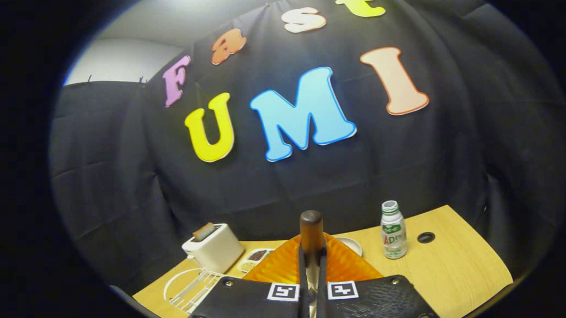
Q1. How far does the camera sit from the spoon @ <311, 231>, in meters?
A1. Maybe 0.095 meters.

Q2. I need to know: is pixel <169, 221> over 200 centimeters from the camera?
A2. No.

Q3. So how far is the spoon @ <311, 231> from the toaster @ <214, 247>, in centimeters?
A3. Close to 58.8 centimeters.

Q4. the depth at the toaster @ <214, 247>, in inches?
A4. It's about 20.7 inches away.

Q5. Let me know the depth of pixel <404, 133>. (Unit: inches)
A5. 18.5 inches or so.

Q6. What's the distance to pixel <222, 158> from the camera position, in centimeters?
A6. Around 75.4 centimeters.

